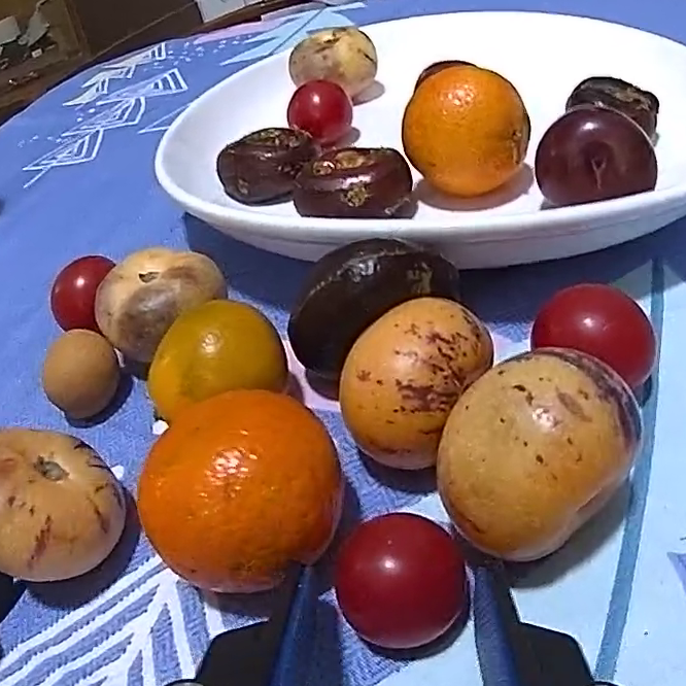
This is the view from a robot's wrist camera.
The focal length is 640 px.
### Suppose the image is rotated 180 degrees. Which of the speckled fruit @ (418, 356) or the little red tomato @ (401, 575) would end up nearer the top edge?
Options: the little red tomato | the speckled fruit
the little red tomato

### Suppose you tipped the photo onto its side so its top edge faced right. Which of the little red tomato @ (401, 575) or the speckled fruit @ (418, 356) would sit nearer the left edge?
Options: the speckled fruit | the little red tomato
the little red tomato

